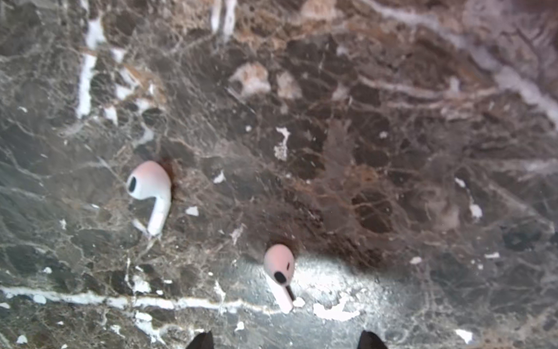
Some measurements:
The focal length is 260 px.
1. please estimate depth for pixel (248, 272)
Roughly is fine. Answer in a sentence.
The scene depth at pixel (248, 272) is 12 centimeters.
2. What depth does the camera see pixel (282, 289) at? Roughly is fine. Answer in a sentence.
The distance from the camera to pixel (282, 289) comes out to 12 centimeters.
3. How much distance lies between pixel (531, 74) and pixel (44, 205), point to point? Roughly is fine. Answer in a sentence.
The 3D distance between pixel (531, 74) and pixel (44, 205) comes to 21 centimeters.
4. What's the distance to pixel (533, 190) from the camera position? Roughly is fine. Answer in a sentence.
Pixel (533, 190) has a depth from the camera of 10 centimeters.
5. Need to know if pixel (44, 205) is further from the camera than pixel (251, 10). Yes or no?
yes
